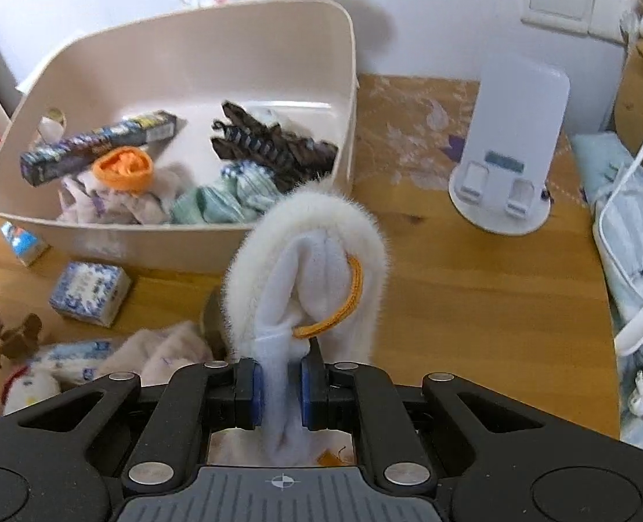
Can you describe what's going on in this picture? A black gripper holds a fluffy white item with an orange band over a wooden table, near a pale bin of fabric pieces, small boxes and a white stand.
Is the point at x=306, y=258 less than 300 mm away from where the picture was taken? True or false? True.
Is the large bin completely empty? No, it holds several items.
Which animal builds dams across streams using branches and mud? Beavers build dams from branches and mud.
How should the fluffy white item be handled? Grip it gently without pulling the fuzz.
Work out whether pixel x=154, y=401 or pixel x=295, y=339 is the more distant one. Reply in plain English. Looks like pixel x=295, y=339.
